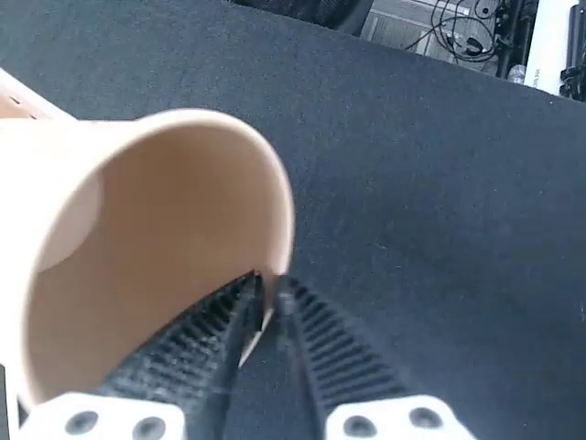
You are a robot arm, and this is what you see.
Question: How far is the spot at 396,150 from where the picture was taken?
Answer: 0.316m

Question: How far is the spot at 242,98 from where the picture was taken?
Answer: 0.319m

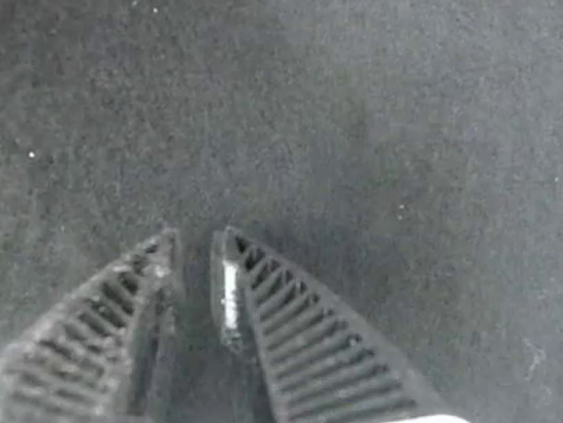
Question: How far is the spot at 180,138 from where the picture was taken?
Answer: 0.154m

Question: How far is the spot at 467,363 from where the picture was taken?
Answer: 0.184m

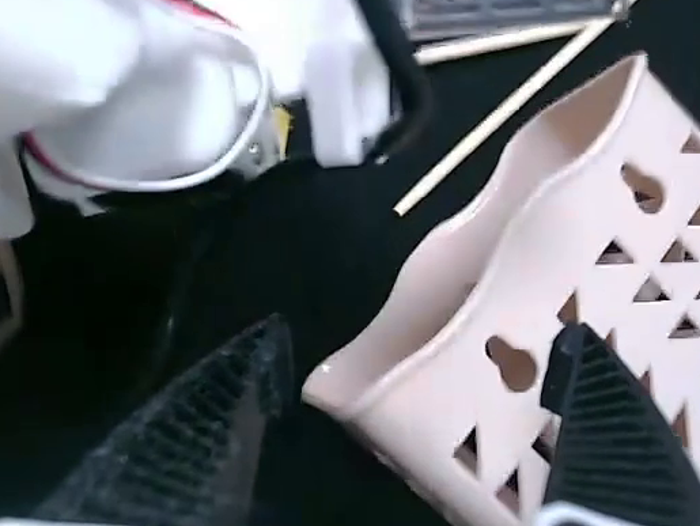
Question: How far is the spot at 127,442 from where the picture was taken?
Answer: 0.095m

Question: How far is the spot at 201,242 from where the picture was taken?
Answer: 0.224m

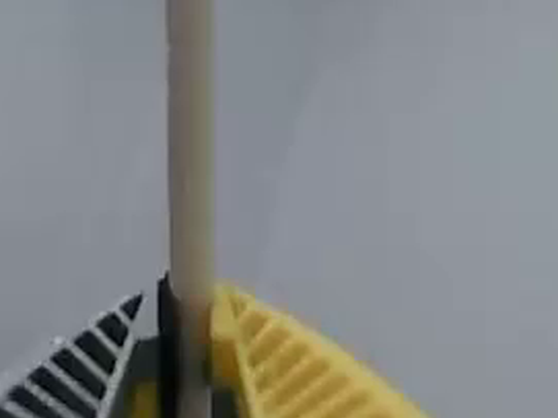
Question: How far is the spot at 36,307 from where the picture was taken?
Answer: 1.888m

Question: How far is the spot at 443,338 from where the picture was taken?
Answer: 1.237m

